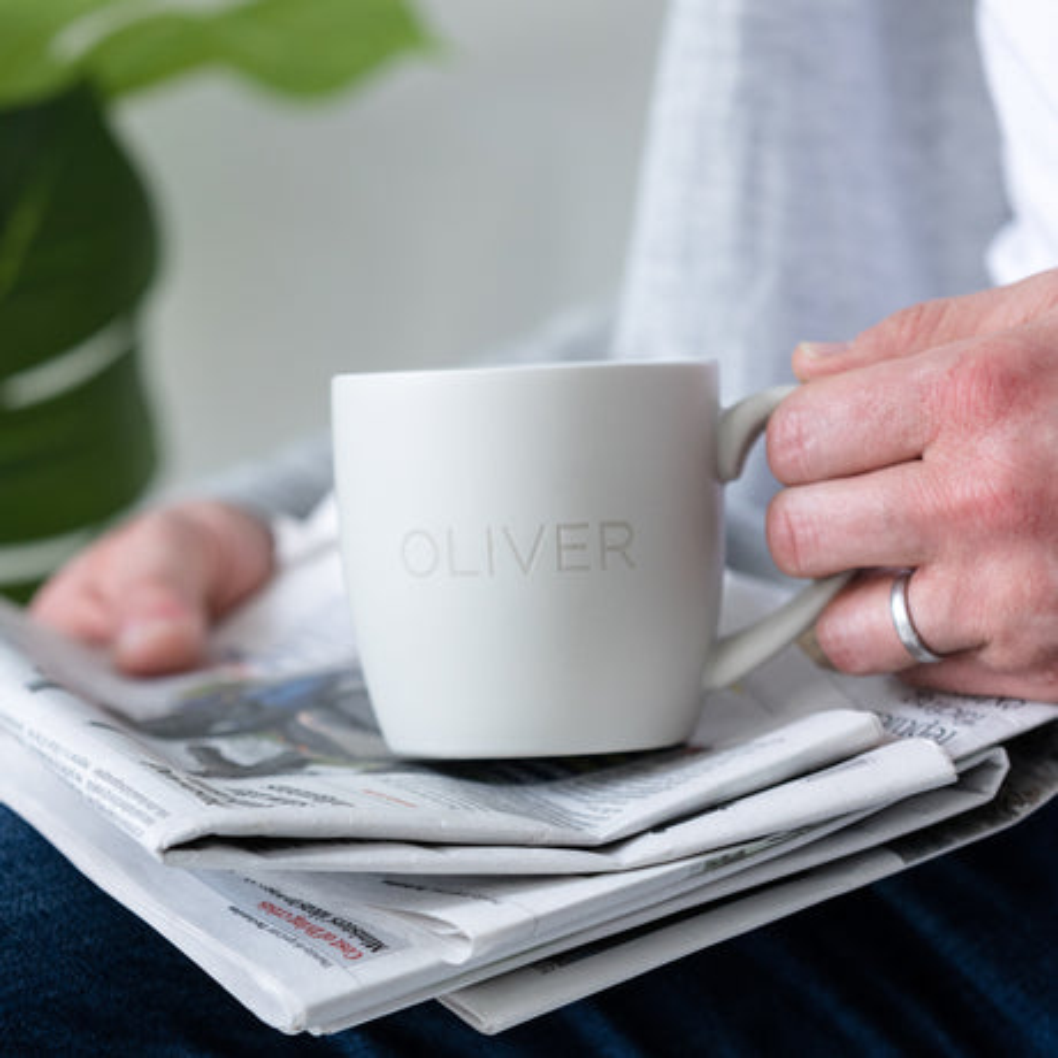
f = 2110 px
To pick up the white ceramic mug @ 543,555, how wide is it across? Tell me briefly.
=> roughly 8.8 cm
Sanity check: how long is the silver ring @ 907,622 really? Tell me briefly.
=> close to 2.1 cm
What distance separates the white ceramic mug @ 543,555 from the silver ring @ 907,622? Answer in a sentence.
=> They're about 8.3 cm apart.
From the camera, how far is the silver ring @ 907,622? Tell me briefly.
=> 47.4 cm or so.
What's the camera depth reading for the white ceramic mug @ 543,555? Tell me briefly.
=> About 46.7 cm.
